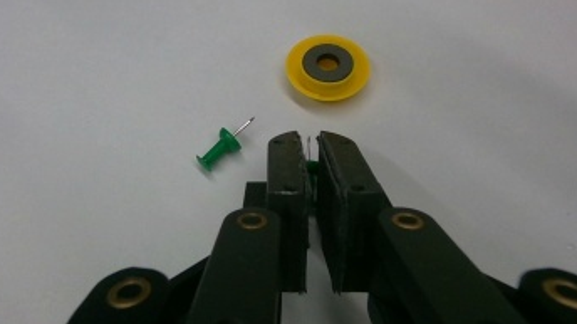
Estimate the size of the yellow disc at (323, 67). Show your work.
Real size ≈ 2.8 cm
Edges: (287, 67), (368, 67)
Size in the image = 368 - 287 = 81 px
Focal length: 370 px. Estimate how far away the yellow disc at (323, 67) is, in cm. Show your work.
Distance = focal length · real size / size in the image = 370 · 2.8 / 81 = 12.8 cm
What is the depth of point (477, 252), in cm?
9.9
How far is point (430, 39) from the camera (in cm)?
13.8
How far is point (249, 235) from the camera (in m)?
0.062
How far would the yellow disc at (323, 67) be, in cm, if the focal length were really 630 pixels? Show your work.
Distance = focal length · real size / size in the image = 630 · 2.8 / 81 = 21.8 cm
